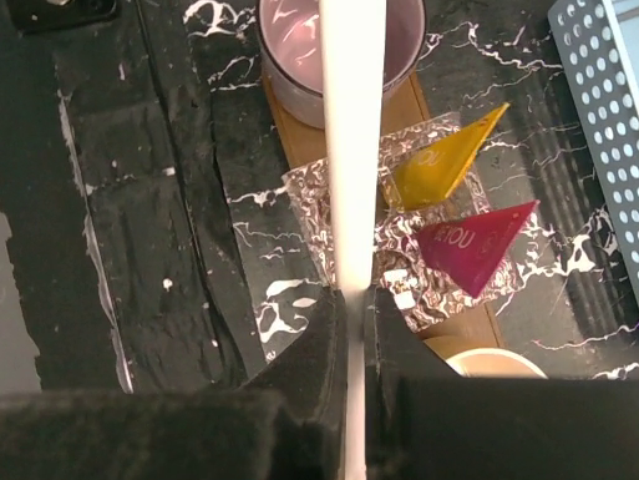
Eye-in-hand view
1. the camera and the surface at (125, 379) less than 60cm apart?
Yes
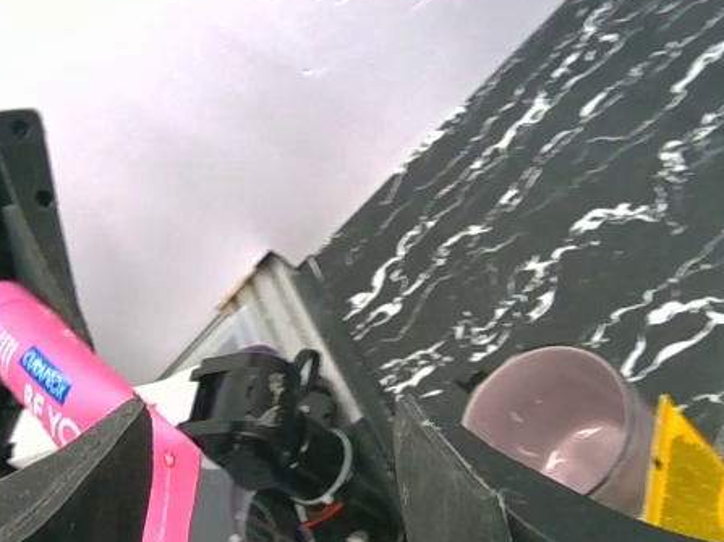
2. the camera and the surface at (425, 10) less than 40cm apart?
No
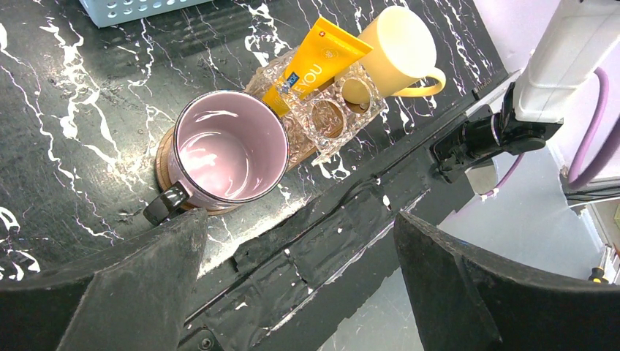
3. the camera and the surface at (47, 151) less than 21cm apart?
No
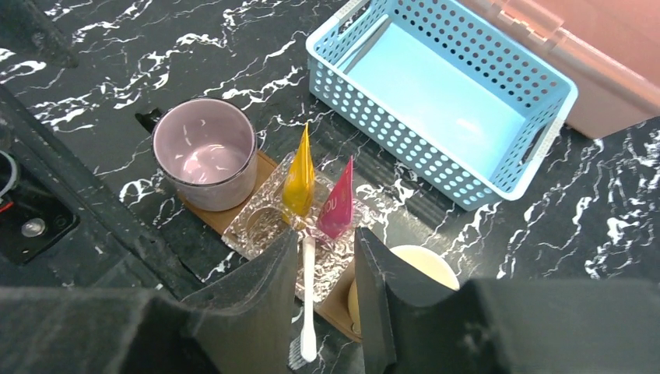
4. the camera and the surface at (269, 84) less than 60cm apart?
Yes
